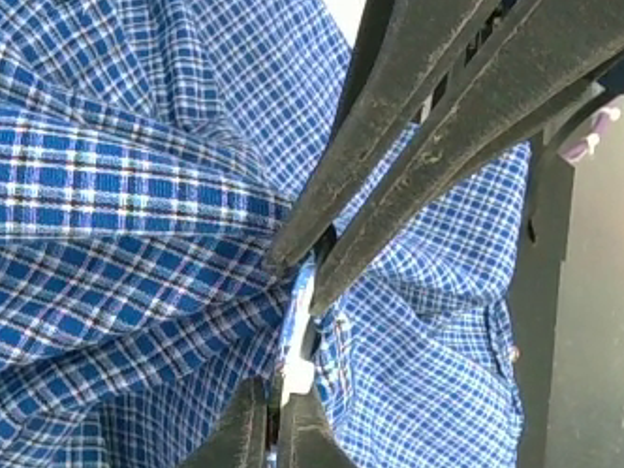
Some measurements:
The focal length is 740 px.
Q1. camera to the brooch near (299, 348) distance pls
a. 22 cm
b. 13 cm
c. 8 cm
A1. b.

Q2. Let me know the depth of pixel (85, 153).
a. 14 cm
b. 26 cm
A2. a.

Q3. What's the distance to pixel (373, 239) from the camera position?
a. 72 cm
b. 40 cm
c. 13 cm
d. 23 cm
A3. c.

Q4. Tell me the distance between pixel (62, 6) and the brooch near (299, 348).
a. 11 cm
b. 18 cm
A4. b.

